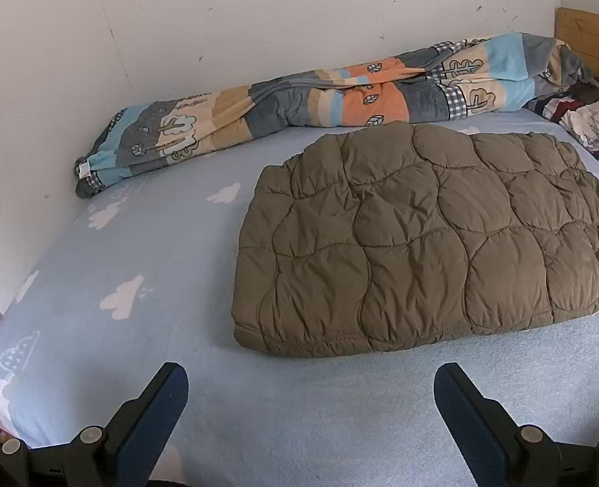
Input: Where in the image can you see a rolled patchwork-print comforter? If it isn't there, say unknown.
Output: 325,98
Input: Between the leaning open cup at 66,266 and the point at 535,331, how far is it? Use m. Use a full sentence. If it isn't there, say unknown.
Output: unknown
